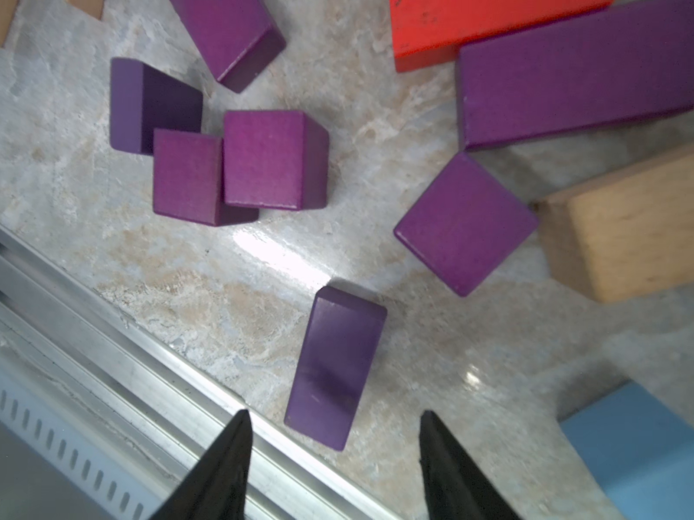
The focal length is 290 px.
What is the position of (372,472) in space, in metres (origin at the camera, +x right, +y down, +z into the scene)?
(0.013, 0.104, 0.154)

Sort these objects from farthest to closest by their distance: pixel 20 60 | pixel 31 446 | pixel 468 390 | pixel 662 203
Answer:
pixel 31 446 → pixel 20 60 → pixel 468 390 → pixel 662 203

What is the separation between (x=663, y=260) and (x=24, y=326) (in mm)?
329

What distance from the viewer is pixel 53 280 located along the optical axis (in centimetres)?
18.0

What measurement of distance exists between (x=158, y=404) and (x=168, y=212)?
12.2cm

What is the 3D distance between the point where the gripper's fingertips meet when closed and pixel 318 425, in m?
0.047

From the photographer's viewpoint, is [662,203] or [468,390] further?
[468,390]

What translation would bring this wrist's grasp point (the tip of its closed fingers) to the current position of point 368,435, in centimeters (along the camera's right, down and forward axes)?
(1.2, 3.3, 5.5)

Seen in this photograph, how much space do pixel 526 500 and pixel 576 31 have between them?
6.96 inches

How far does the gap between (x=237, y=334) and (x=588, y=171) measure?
16.8 cm

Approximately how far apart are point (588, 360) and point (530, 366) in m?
0.021

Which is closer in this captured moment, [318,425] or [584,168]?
[584,168]

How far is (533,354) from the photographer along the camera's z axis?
0.403 feet

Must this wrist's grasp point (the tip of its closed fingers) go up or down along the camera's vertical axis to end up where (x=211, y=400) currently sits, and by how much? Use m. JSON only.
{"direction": "down", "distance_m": 0.025}

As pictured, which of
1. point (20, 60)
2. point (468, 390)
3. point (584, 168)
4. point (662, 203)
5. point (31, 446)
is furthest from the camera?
point (31, 446)

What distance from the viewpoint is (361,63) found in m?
0.118

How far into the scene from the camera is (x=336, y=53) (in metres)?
0.119

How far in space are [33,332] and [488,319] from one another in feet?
0.919

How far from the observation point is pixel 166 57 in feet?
0.450

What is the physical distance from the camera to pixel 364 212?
0.420 feet

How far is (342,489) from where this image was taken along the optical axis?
0.160 meters

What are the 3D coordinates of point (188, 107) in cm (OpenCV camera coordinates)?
(-7.3, -6.5, 13.3)

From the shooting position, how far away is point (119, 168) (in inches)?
6.09

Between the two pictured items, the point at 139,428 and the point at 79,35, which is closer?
the point at 79,35

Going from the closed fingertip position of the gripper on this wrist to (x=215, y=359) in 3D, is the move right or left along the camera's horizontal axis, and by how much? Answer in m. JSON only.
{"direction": "left", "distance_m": 0.072}

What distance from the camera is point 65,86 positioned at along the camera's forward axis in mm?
151

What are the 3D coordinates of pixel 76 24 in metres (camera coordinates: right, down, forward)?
(-0.136, -0.111, 0.143)
